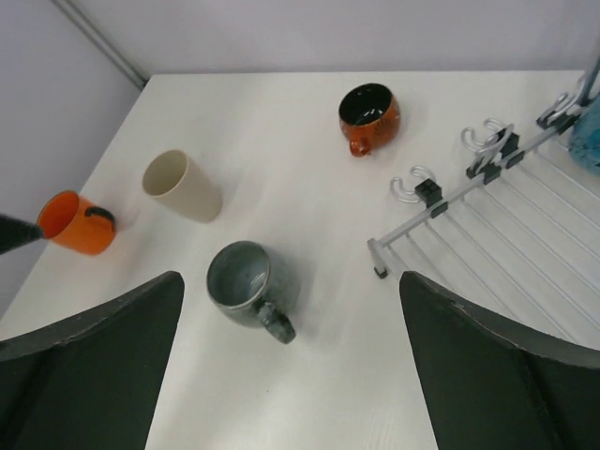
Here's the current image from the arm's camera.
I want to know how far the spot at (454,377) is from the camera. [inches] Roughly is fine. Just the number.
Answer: 4
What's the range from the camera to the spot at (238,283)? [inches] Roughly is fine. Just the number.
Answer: 18
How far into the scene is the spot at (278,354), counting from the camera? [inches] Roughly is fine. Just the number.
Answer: 17
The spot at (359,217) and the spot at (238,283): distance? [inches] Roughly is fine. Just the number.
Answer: 7
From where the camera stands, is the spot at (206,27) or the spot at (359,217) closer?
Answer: spot at (359,217)
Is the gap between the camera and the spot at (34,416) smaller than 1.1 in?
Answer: no
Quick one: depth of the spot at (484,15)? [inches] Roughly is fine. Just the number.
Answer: 17
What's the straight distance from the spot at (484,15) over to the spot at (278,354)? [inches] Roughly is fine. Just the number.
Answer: 19
